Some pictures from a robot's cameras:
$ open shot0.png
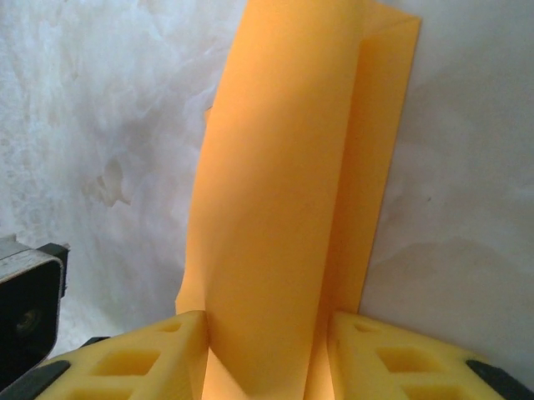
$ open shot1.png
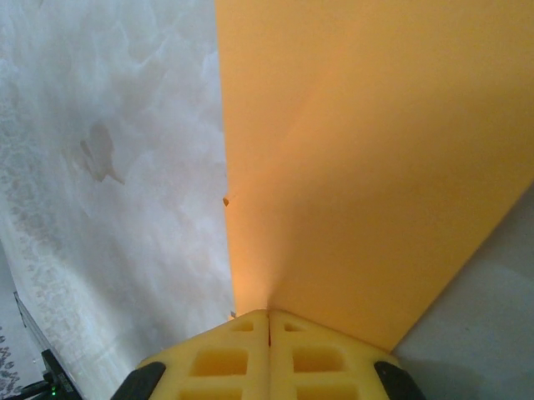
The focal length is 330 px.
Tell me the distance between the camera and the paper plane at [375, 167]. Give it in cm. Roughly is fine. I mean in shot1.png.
The depth is 6 cm.

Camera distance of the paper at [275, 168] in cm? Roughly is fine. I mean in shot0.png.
The paper at [275, 168] sits about 9 cm away.

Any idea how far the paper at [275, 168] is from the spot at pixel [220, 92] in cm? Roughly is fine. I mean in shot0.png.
~3 cm

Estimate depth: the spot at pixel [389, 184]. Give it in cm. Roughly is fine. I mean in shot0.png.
It's about 8 cm away.

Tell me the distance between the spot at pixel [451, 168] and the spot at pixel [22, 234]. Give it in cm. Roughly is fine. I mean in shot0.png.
About 52 cm.

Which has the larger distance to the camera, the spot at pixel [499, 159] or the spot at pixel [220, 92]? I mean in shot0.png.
I'd go with the spot at pixel [220, 92].

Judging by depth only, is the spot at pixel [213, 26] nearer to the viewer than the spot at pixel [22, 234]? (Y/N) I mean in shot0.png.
Y

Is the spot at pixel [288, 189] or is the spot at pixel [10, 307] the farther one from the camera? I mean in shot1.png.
That's the spot at pixel [10, 307].

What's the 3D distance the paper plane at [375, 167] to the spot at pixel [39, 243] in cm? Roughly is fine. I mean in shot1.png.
My estimate is 35 cm.

